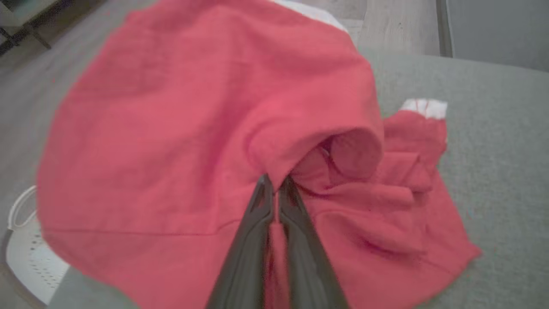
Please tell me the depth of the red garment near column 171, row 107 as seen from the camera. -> Approximately 14.8 centimeters.
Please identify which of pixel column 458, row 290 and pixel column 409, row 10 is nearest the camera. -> Pixel column 458, row 290, by the look of it.
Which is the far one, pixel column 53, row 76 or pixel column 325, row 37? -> That's pixel column 53, row 76.
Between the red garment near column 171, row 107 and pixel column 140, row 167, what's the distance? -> It comes to 4.8 centimeters.
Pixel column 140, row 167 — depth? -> Somewhere near 12.9 centimeters.
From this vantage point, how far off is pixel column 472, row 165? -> It's roughly 13.3 centimeters from the lens.
